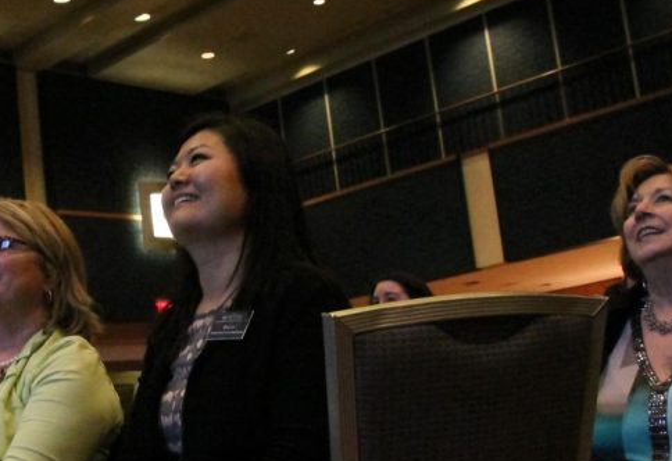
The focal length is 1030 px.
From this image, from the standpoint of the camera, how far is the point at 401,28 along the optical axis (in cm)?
1097

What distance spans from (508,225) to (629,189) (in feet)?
24.6

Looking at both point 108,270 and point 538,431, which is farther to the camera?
point 108,270

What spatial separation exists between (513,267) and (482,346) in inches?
345

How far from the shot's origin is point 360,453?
115cm

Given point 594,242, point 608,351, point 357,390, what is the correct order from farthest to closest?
point 594,242, point 608,351, point 357,390

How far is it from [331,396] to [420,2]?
9.72 m

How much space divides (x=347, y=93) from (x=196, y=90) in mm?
1904

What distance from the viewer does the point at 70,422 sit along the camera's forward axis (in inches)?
69.3

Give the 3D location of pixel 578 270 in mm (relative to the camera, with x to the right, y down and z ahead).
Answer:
(2477, 408, 10602)

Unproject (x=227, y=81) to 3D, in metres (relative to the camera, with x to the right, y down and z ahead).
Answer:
(-1.28, -1.74, 12.05)

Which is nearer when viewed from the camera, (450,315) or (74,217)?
(450,315)

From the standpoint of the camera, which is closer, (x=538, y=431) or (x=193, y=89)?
(x=538, y=431)

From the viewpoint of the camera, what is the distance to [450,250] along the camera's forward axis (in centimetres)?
1000

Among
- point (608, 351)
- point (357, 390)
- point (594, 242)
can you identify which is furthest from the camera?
point (594, 242)

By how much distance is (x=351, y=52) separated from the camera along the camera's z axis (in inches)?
446

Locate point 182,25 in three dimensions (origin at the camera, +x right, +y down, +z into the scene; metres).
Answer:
(-1.50, -1.99, 10.05)

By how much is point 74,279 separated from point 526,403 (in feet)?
3.95

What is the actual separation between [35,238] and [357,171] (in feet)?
30.2

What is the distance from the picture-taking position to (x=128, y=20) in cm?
995

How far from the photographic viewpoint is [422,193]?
33.8 ft

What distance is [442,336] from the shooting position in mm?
1169

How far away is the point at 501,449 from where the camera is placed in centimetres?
121
